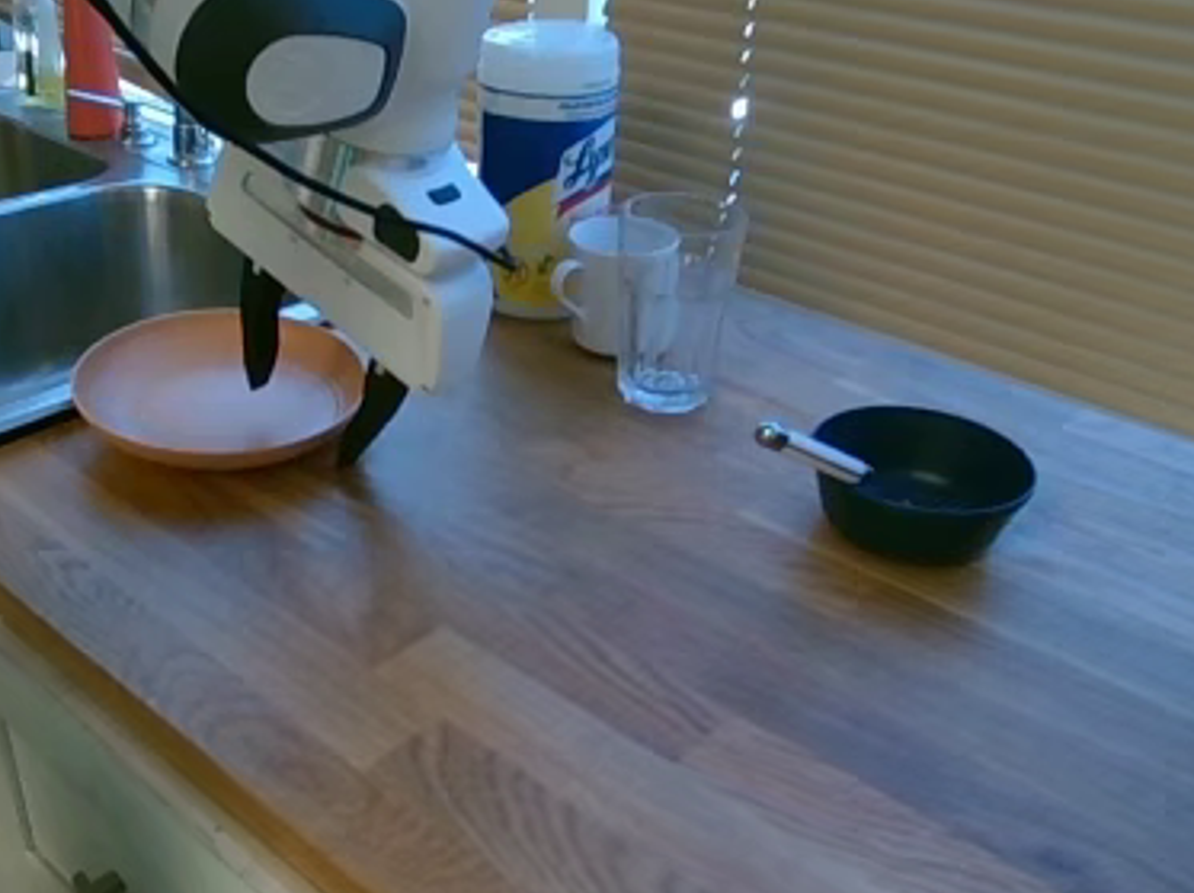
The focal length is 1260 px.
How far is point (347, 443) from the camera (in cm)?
76.8
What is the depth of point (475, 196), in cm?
66.7
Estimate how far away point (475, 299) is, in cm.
66.9
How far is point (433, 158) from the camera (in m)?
0.648
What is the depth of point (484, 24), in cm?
61.3
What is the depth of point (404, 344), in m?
0.690
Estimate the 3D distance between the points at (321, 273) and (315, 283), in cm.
0.9
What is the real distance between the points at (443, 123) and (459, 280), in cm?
7.9
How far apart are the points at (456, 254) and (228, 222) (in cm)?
18.1
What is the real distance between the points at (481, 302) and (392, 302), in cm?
5.1
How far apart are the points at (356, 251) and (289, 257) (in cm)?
5.5
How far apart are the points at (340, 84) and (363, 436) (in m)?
0.243
